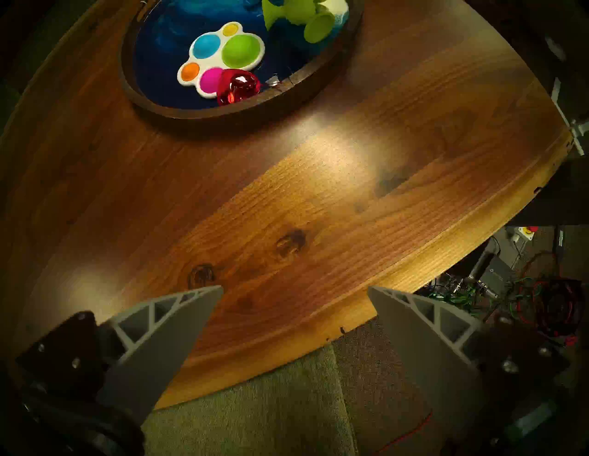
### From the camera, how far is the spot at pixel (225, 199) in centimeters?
Approx. 32.3 centimeters

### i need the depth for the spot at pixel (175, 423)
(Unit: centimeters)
Approx. 31.3 centimeters

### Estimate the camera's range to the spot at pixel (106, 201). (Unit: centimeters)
Approx. 35.0 centimeters

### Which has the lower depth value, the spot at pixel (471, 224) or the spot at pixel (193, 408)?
The spot at pixel (471, 224)

